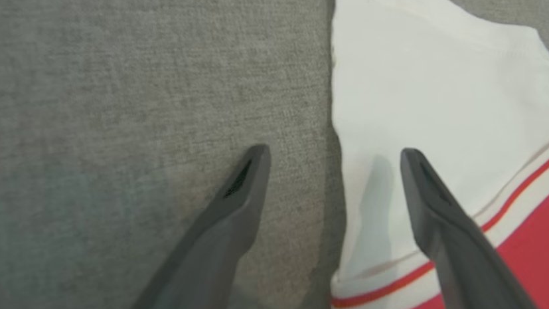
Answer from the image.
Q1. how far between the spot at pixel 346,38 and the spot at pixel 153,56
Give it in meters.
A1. The distance is about 0.07 meters.

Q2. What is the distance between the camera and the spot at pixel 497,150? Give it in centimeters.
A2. That's 13 centimeters.

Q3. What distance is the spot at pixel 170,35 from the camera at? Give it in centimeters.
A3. 10 centimeters.

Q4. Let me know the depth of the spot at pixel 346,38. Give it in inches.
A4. The camera is 5 inches from the spot at pixel 346,38.

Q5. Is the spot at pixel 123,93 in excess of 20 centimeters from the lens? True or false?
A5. False.

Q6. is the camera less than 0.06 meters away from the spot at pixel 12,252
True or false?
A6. False.

